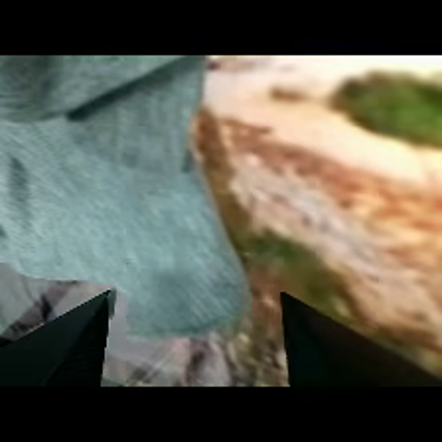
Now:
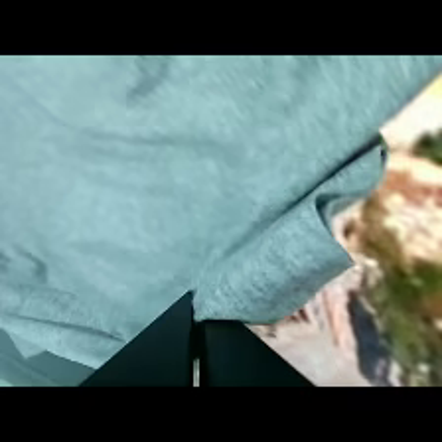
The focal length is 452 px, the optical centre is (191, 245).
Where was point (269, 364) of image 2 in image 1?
on the gripper
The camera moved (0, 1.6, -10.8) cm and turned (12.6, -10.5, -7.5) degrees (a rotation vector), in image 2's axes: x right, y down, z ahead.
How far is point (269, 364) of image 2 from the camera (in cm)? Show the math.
Same point in image 1: it moves with the camera, so can't triangulate
Estimated depth ≈ 15.0 cm
